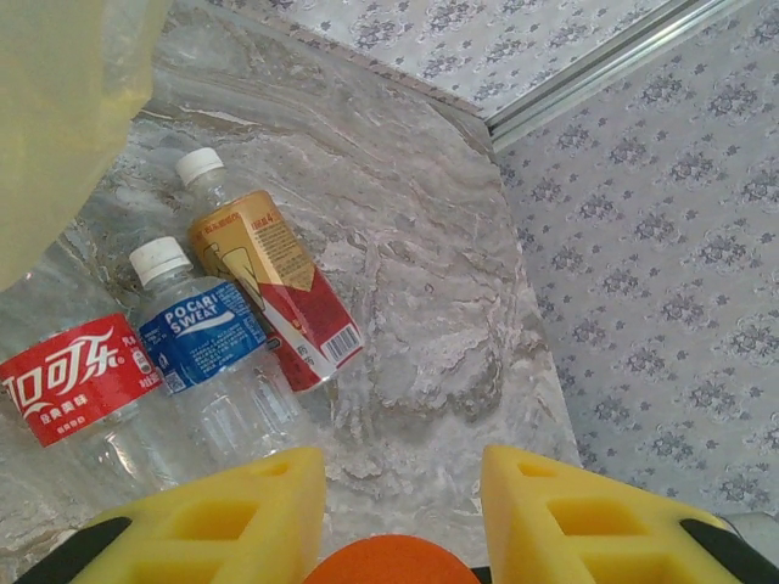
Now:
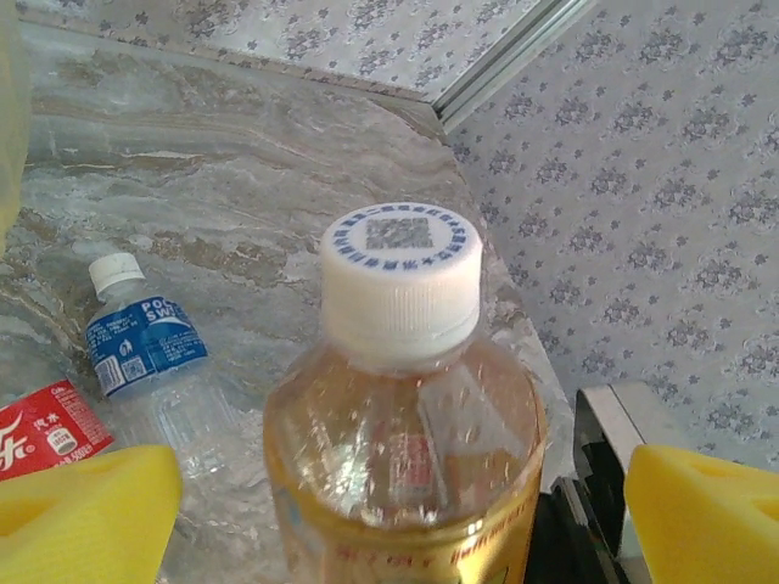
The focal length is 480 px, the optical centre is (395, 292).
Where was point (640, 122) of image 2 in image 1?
[699, 173]
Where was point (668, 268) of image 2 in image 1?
[703, 325]
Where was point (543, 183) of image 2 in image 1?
[585, 218]
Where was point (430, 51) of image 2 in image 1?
[496, 66]
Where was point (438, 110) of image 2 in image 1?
[490, 127]
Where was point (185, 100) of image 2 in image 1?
[252, 66]
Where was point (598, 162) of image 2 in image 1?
[647, 206]
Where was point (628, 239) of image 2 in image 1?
[666, 289]
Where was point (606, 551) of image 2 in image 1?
moved
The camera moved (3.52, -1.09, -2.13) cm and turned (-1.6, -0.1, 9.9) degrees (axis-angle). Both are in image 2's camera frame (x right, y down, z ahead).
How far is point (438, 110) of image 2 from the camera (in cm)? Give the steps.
In image 1: (490, 127)
Lens distortion: small
Corrected for the turn = (490, 127) rotated by (1.6, 0.1, -9.9) degrees = (461, 98)
Disparity in x = 461 − 438 = 23 px
Pixels from centre = 461 − 395 = 66 px
Depth = (focal length × move right − pixels from centre × move ahead) / disparity = (480 × 3.52 − 66 × (-2.13)) / 23 = (1689.6 − (-140.58)) / 23 = 1830.18 / 23 = 79.6 cm
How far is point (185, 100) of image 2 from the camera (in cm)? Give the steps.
In image 1: (252, 66)
Lens distortion: small
Corrected for the turn = (252, 66) rotated by (1.6, 0.1, -9.9) degrees = (213, 78)
Disparity in x = 213 − 185 = 28 px
Pixels from centre = 213 − 395 = -182 px
Depth = (focal length × move right − pixels from centre × move ahead) / disparity = (480 × 3.52 − (-182) × (-2.13)) / 28 = (1689.6 − 387.66) / 28 = 1301.94 / 28 = 46.5 cm
